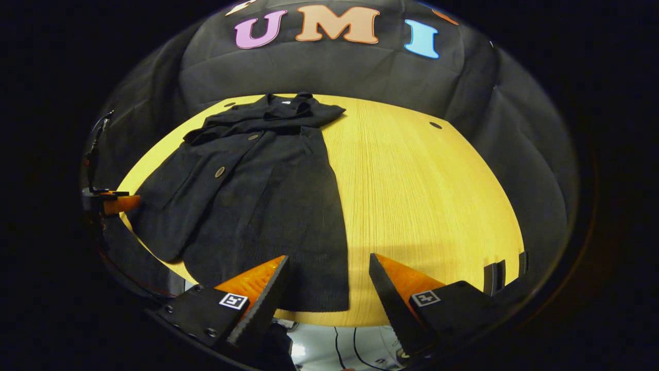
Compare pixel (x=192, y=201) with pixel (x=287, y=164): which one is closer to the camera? Pixel (x=192, y=201)
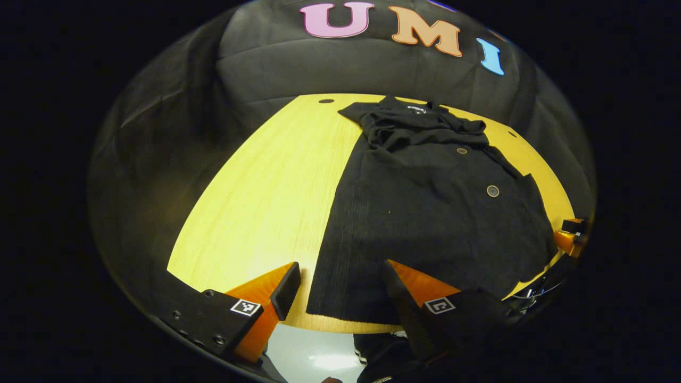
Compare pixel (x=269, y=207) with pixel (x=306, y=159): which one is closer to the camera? Pixel (x=269, y=207)
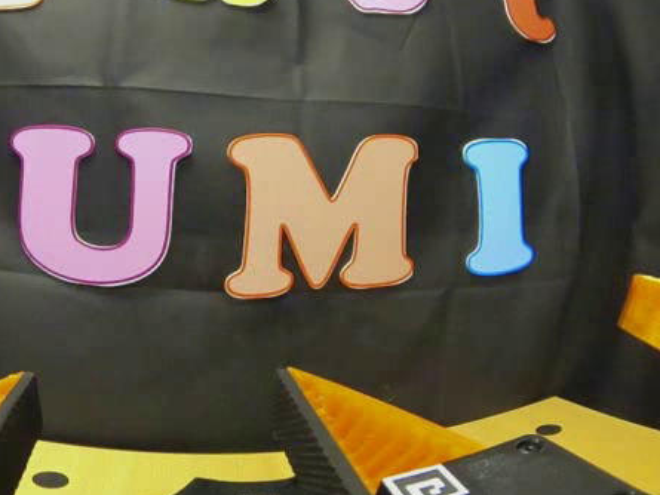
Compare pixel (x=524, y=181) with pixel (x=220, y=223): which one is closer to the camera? Pixel (x=220, y=223)
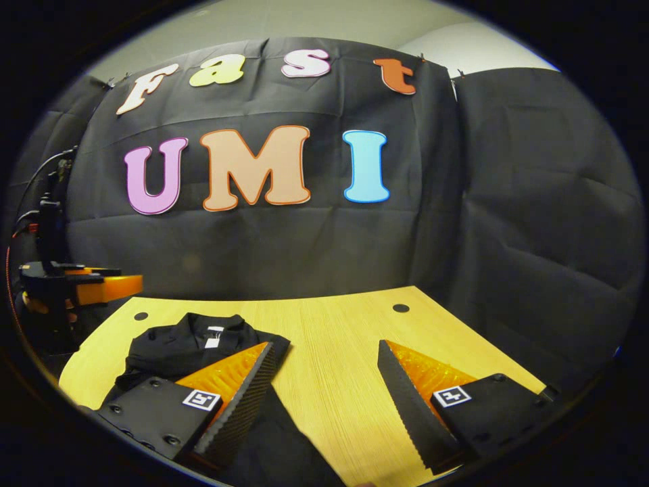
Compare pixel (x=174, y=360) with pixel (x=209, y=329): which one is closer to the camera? Pixel (x=174, y=360)
